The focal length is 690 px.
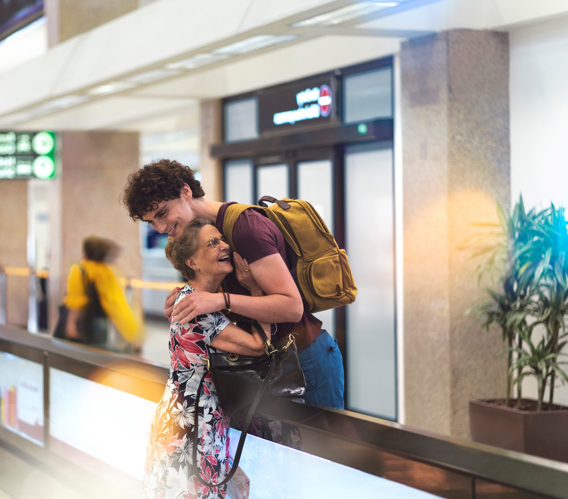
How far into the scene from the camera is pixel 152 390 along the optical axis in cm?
337

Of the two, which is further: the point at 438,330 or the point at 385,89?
the point at 385,89

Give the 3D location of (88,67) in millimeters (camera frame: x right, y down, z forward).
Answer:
(-2066, -1923, 7289)

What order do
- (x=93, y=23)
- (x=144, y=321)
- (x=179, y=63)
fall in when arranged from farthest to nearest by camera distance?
1. (x=144, y=321)
2. (x=93, y=23)
3. (x=179, y=63)

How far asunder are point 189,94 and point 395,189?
3277mm

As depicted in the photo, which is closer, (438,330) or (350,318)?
(438,330)

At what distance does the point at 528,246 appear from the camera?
455cm

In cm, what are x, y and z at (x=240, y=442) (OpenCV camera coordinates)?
(-14, 64, 227)

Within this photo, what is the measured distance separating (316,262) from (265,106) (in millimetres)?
5595

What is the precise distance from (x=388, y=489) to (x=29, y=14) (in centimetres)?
1225

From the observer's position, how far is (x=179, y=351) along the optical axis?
2.34 meters

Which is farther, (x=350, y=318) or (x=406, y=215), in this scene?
(x=350, y=318)

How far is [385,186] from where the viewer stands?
6.62m

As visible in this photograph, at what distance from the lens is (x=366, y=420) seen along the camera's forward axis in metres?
2.27

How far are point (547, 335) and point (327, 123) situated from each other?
10.7ft

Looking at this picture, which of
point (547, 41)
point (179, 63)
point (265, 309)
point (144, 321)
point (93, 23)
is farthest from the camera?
point (144, 321)

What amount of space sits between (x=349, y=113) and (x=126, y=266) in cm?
622

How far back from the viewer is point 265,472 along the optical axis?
2551 mm

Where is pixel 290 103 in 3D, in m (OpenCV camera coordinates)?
(0.07, -1.58, 7.43)

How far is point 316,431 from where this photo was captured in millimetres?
2312

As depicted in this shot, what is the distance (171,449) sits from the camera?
234cm

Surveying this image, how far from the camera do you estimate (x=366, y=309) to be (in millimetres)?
6871

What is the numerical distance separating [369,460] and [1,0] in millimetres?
13143
